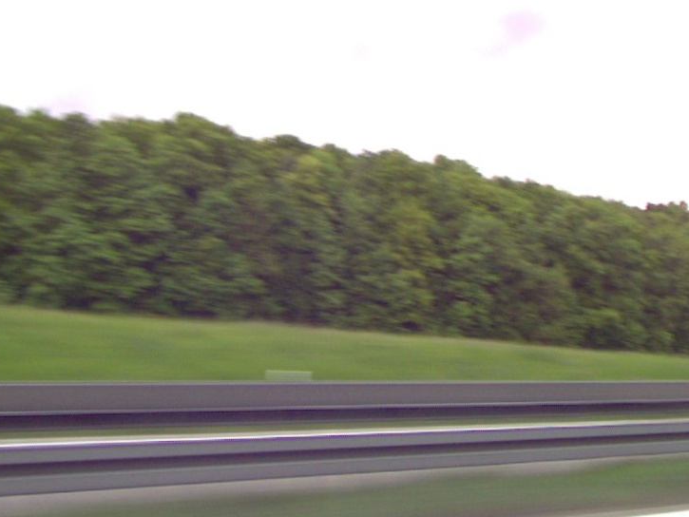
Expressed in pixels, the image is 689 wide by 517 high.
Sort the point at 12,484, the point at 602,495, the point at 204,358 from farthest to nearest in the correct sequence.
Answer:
the point at 204,358 > the point at 602,495 > the point at 12,484

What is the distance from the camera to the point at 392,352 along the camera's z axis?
31529 millimetres

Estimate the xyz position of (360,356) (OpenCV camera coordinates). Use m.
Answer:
(0.50, 3.06, 30.03)

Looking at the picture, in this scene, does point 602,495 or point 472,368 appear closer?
point 602,495

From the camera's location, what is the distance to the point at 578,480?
10.1 m

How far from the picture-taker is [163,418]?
933cm

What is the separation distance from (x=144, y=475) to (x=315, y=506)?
2.08 m

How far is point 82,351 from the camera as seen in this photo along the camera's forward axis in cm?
2521

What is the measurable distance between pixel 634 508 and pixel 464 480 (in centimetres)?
158

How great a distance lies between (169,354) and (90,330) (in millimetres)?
2611

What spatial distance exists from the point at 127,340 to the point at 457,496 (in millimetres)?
19663

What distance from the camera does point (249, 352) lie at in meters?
27.8

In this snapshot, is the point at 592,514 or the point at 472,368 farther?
the point at 472,368

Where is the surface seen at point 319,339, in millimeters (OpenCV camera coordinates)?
(-846, 2630, 31093)

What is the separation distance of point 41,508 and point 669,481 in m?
6.67

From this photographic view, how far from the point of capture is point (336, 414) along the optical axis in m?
10.3

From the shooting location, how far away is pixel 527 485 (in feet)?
30.3

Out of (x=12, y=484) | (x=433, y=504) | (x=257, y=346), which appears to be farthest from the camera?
(x=257, y=346)

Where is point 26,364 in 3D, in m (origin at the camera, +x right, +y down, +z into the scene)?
(-8.10, 2.58, 23.19)

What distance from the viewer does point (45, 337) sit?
83.2ft

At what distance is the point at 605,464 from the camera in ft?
32.1

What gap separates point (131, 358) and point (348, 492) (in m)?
17.0
